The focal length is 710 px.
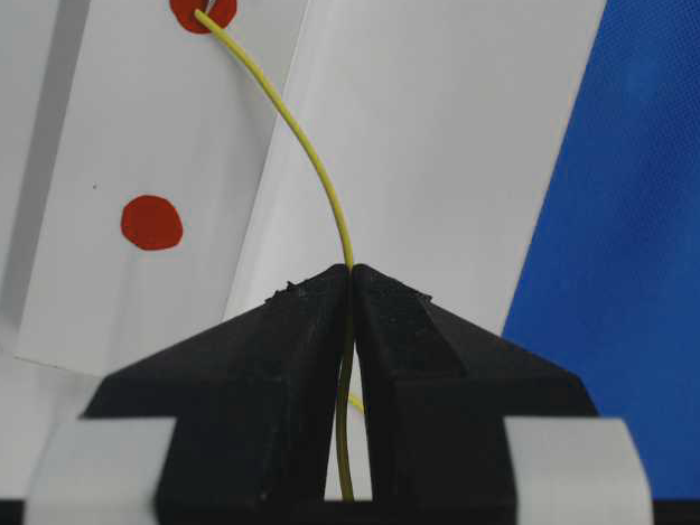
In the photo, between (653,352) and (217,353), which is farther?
(653,352)

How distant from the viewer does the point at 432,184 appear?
217 mm

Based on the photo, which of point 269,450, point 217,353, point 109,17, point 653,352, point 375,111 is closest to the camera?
point 269,450

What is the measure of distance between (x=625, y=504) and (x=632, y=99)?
0.629ft

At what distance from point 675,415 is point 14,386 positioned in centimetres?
22.0

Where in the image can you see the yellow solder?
[314, 162]

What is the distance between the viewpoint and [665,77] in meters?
0.23

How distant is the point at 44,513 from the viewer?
0.205 ft

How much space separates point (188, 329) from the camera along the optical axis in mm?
203

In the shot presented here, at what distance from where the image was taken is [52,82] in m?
0.20

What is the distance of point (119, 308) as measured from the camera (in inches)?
7.87

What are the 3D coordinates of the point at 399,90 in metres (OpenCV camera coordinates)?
(0.015, -0.051, 0.211)

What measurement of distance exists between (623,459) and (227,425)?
0.04m

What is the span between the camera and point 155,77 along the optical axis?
7.42 inches

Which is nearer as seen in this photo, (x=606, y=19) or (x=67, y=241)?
(x=67, y=241)

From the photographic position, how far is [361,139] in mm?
213

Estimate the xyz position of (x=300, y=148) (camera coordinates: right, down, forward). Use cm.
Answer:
(-1.5, -3.4, 21.3)
